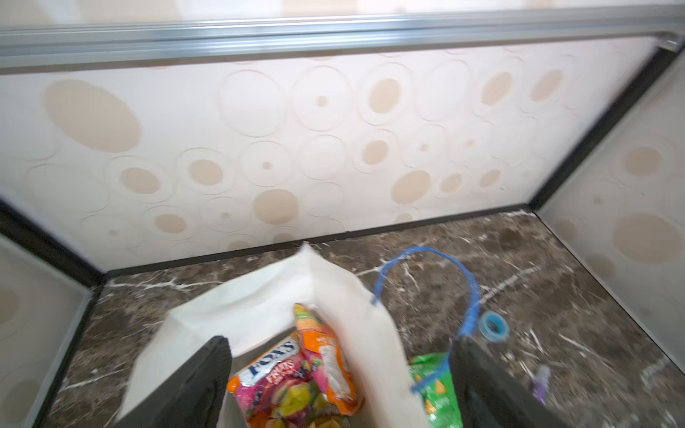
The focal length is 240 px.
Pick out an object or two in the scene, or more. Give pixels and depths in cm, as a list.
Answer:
- small blue tape roll (492, 325): 48.5 cm
- pink fruit-print packet (282, 378): 35.5 cm

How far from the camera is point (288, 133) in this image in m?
0.432

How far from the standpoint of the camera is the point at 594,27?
1.237 feet

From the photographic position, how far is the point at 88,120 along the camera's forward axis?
1.142 ft

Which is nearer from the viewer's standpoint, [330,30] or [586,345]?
[330,30]

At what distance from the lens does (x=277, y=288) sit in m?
0.323

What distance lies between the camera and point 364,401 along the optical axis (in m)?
0.323

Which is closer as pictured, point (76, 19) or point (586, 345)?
point (76, 19)

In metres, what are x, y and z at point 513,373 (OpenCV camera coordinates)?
(0.318, 0.272, 0.436)

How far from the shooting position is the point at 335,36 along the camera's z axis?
313mm

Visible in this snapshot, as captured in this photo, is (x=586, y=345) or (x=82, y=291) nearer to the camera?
(x=586, y=345)

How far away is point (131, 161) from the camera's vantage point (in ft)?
1.329

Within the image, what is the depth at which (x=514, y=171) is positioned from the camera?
0.636 m

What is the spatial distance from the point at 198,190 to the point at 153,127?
0.130 metres

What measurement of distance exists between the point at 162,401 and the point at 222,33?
347mm

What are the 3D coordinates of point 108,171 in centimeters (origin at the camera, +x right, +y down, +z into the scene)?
(-39.4, -6.9, 40.8)

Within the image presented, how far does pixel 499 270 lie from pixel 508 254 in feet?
0.200

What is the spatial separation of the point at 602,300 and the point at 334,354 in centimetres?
61.4
